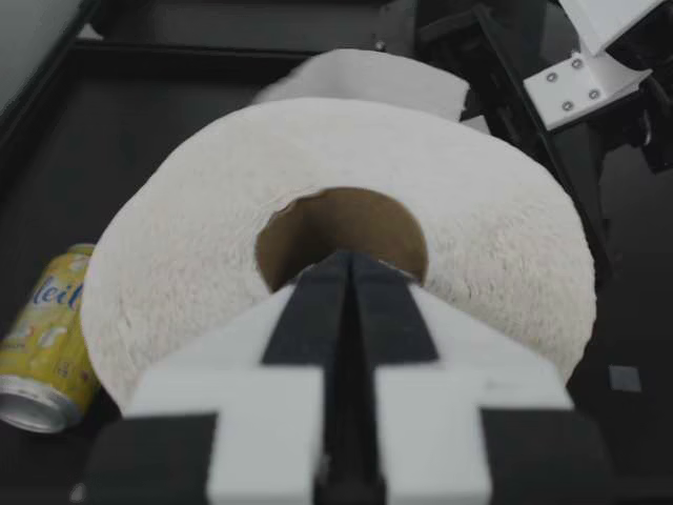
From the camera's viewpoint, is the spot at pixel (429, 408) closer in than the spot at pixel (620, 208)? Answer yes or no.
yes
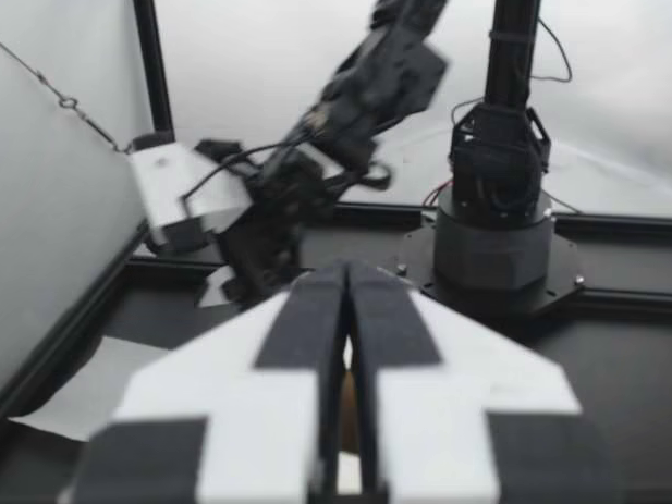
From the camera's viewpoint, is the spot at pixel (75, 305) closer in than the spot at pixel (265, 98)? Answer yes or no.
yes
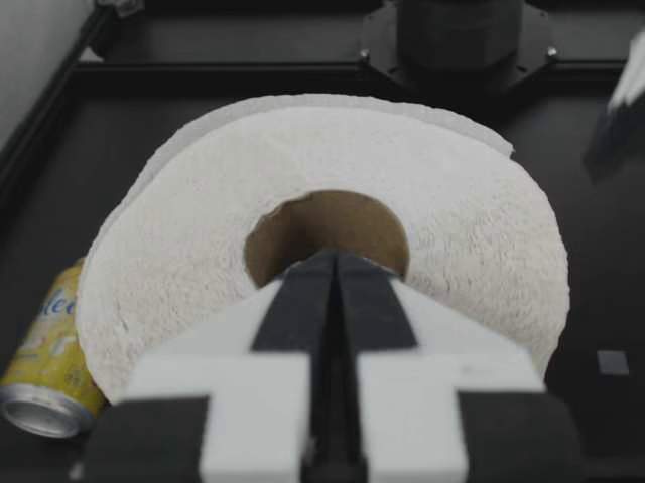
From the camera's viewpoint, is the spot at pixel (582, 411) closer in than the spot at pixel (296, 55)? Answer yes or no.
yes
